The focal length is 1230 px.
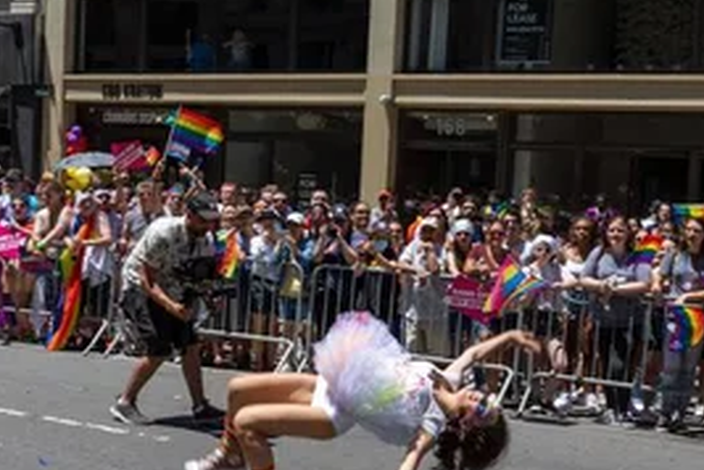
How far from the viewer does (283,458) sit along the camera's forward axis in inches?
308

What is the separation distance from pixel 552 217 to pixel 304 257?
5328 millimetres

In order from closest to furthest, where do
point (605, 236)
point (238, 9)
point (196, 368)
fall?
point (196, 368) < point (605, 236) < point (238, 9)

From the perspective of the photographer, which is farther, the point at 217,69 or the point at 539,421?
the point at 217,69

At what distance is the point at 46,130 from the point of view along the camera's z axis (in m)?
24.7

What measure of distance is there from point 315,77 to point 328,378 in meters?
16.1

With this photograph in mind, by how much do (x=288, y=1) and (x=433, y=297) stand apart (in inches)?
473

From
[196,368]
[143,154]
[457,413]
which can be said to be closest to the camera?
[457,413]

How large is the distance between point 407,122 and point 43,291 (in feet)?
28.8

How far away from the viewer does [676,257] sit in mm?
10043

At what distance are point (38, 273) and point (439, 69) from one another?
9.00 m

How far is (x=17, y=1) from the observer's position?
2491 cm

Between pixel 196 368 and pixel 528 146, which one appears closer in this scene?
pixel 196 368

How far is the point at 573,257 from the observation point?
34.8ft

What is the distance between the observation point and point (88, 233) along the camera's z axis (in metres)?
12.9

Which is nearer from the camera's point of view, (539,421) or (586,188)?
(539,421)

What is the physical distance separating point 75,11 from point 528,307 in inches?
645

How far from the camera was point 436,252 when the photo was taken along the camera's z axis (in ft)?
38.5

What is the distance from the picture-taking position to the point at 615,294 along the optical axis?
32.6 feet

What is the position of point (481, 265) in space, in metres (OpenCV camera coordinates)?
(1.17, 0.27, 11.05)

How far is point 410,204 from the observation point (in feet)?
66.3

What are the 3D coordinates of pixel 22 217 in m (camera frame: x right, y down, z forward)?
(-3.75, -0.19, 14.31)

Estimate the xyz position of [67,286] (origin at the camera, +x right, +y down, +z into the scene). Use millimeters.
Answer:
(-2959, 542, 13008)
